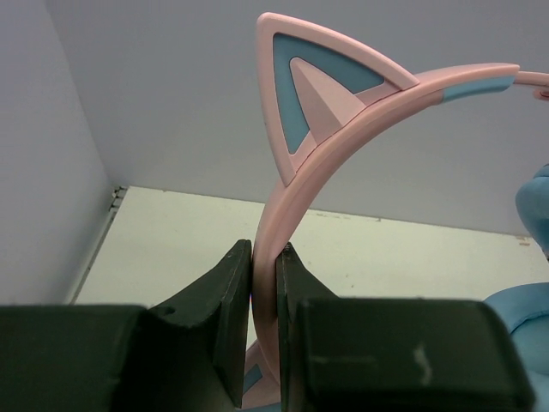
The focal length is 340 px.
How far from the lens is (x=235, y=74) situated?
23.84 inches

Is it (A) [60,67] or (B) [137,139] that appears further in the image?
(B) [137,139]

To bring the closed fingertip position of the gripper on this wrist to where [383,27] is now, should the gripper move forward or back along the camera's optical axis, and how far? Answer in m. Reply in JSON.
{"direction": "forward", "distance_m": 0.374}

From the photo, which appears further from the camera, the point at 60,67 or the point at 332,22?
the point at 60,67

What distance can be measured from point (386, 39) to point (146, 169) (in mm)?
584

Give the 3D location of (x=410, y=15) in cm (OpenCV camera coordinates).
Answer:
(20.5, -29.9, 50.9)

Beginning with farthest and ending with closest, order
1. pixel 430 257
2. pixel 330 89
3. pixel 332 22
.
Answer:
1. pixel 430 257
2. pixel 332 22
3. pixel 330 89

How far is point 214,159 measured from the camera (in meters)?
0.762

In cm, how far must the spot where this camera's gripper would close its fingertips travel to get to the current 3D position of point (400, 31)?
52.4

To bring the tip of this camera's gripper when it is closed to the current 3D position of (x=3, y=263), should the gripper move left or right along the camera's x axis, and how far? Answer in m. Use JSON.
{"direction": "left", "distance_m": 0.407}

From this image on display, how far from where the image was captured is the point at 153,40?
0.569 m

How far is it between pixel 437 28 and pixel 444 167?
312 mm

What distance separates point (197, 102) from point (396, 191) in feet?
1.623

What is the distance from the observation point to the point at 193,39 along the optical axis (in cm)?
56.4

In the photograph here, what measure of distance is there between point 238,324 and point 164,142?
700 millimetres

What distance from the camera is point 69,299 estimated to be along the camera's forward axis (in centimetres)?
66.8

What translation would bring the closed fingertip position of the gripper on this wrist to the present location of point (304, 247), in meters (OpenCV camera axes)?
(0.070, 0.071, 0.643)

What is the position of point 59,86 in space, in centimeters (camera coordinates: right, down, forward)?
(-39.0, -22.3, 59.4)

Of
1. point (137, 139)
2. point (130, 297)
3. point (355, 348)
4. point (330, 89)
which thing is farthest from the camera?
point (137, 139)

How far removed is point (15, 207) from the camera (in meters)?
0.514

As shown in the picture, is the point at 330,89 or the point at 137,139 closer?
the point at 330,89

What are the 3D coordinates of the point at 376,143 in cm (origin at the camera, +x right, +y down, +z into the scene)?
(20.7, -13.9, 69.8)

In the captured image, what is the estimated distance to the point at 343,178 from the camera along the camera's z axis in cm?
77.8

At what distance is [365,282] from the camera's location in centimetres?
75.4

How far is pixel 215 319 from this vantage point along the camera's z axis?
0.069 metres

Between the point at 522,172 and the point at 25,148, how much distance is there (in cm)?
96.1
